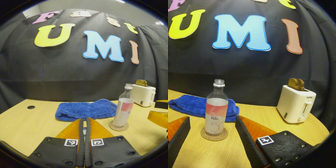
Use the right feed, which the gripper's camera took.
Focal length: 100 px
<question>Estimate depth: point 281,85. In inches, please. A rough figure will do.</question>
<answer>About 23 in.</answer>
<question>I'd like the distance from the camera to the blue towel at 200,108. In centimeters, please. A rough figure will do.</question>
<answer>Its depth is about 35 cm.</answer>
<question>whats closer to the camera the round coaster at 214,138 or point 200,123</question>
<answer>The round coaster at 214,138.</answer>
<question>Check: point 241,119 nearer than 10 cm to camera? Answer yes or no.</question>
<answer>no</answer>
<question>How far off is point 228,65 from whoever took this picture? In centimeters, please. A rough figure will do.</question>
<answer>Estimated at 54 cm.</answer>
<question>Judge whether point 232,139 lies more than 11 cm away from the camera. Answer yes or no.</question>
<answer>yes</answer>
